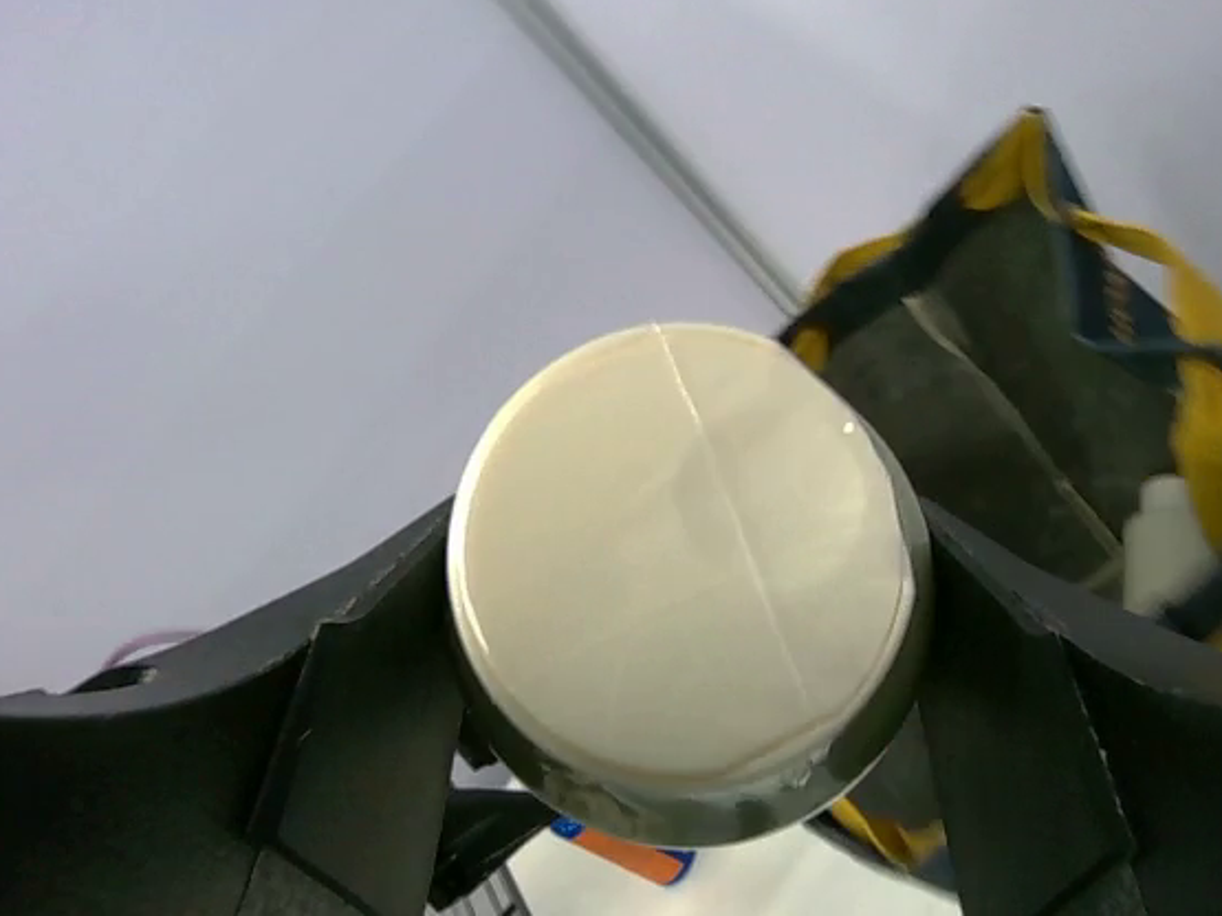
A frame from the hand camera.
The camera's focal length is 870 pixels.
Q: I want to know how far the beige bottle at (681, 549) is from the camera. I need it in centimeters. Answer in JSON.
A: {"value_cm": 10.5}
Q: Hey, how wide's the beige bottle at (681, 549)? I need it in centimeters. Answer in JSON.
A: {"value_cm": 6.2}
